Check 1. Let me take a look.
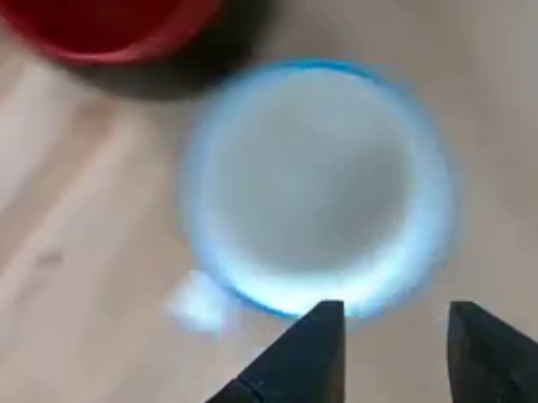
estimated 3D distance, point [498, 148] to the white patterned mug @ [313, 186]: 0.136 m
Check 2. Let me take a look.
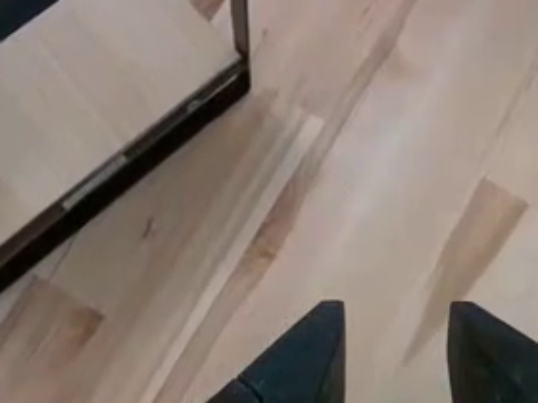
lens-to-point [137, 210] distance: 0.349 m
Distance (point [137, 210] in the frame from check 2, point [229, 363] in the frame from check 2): 0.097 m
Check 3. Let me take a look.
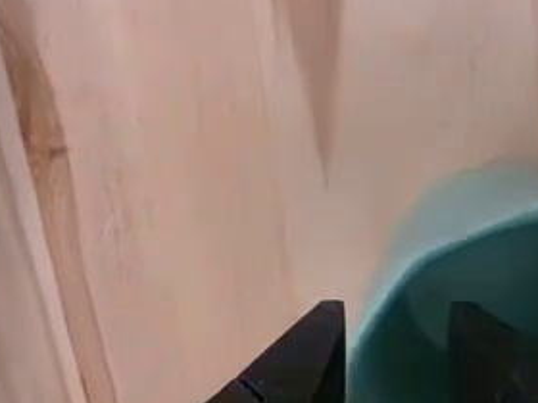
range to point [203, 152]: 0.218 m
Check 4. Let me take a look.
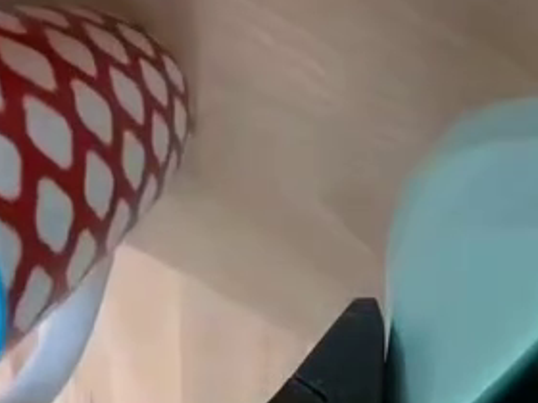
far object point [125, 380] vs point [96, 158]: point [125, 380]
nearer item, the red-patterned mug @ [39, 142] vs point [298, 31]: the red-patterned mug @ [39, 142]
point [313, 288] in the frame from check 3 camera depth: 0.220 m
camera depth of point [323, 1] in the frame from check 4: 0.189 m
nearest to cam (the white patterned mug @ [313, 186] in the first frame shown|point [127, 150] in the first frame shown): the white patterned mug @ [313, 186] in the first frame shown
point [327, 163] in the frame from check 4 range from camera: 0.210 m
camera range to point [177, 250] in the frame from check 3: 0.228 m
